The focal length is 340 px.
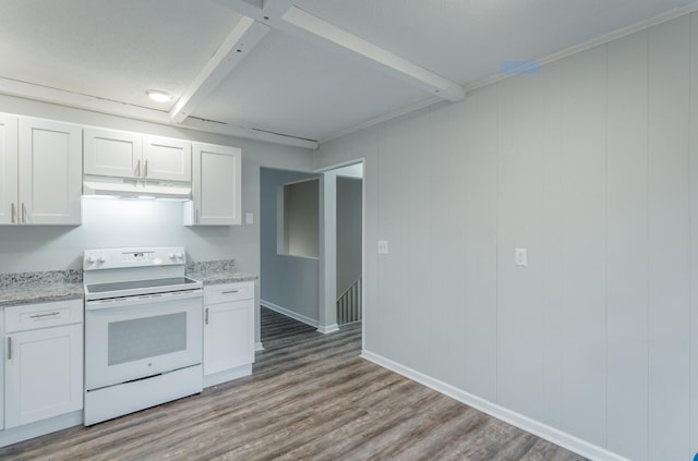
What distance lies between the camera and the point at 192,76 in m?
2.48

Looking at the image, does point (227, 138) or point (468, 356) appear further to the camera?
point (227, 138)

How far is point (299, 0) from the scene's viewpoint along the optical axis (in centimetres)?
163

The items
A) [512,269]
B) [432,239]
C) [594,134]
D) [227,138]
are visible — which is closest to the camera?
[594,134]

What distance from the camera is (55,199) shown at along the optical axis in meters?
2.55

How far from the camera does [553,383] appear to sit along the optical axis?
2.22 meters

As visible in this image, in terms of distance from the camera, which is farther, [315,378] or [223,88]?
[315,378]

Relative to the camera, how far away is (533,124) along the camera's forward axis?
2299 millimetres

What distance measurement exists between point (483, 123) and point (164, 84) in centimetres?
242

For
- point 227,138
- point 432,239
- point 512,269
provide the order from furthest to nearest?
point 227,138 > point 432,239 > point 512,269

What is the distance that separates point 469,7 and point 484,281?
1.77 metres

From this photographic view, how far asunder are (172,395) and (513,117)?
332 cm

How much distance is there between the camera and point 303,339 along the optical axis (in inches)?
167

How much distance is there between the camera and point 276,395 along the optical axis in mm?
2838

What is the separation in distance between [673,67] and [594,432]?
6.75 ft

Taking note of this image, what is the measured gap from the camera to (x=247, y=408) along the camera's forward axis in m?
2.64

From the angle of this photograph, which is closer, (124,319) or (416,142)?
(124,319)

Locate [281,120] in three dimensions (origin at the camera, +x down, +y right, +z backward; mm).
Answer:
(-1099, -669, -3436)

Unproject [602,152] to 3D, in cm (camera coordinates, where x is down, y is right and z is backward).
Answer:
(-46, 147, -200)

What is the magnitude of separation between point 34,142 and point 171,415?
2.20 m

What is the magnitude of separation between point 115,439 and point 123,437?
48mm

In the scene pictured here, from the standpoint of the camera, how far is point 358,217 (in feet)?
18.1

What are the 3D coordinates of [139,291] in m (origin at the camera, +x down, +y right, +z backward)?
(0.46, -1.58, -2.59)
